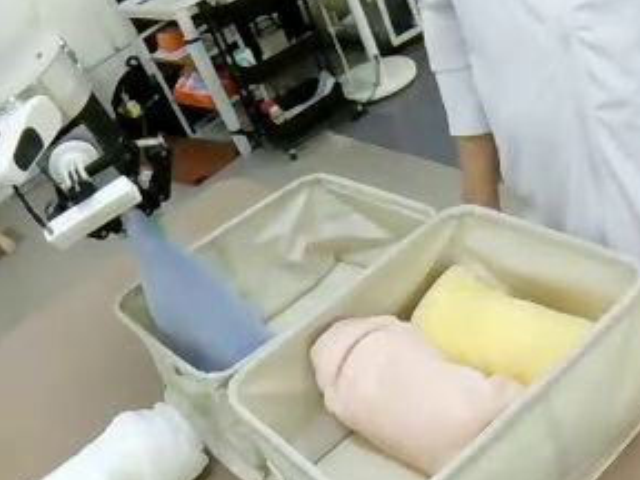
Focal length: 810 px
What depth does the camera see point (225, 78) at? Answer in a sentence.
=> I'd say 340.5 centimetres.
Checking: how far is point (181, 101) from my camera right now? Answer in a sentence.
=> Point (181, 101) sits about 385.7 centimetres away.
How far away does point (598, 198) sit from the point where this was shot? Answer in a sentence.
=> It's 70.6 centimetres away.
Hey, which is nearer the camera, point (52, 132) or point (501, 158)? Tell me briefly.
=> Closer: point (52, 132)
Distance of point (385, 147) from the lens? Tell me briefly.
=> Approximately 309.9 centimetres.
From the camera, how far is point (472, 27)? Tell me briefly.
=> Close to 75.2 centimetres.
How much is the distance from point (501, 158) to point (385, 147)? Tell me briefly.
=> About 227.1 centimetres apart.
